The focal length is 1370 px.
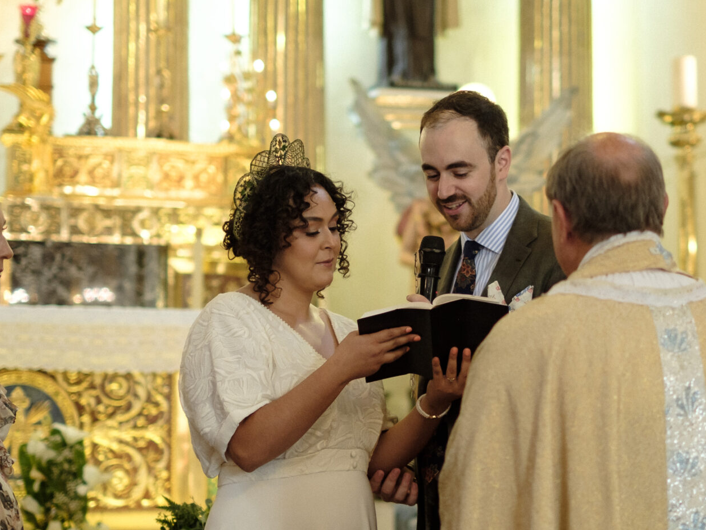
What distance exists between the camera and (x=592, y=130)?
10.0 m

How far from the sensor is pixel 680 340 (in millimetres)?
2130

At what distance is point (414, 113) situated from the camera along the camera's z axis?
961 cm

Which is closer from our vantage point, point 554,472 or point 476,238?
point 554,472

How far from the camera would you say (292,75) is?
9.26 metres

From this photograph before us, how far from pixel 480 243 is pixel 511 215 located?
0.09 m

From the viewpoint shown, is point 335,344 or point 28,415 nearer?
point 335,344

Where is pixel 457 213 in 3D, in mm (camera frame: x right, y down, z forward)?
(212, -104, 2778)

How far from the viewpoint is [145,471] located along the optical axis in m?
6.79

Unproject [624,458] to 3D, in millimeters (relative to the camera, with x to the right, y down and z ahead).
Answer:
(418, 299, 2081)

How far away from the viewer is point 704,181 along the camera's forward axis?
951 cm

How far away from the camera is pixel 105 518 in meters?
6.72

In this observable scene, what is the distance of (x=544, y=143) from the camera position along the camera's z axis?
29.9 ft

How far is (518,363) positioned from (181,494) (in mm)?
4879

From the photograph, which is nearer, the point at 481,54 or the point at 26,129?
the point at 26,129

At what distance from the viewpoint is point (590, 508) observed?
204 cm

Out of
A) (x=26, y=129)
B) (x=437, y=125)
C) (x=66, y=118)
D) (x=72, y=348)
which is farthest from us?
(x=66, y=118)

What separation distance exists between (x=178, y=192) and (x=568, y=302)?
245 inches

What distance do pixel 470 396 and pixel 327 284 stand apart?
718 millimetres

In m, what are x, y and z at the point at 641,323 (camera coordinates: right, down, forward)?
(0.45, 0.09, 2.11)

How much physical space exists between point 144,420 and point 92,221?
64.2 inches

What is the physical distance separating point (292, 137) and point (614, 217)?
6.79 meters

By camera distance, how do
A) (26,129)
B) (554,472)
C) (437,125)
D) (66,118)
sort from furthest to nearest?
(66,118)
(26,129)
(437,125)
(554,472)
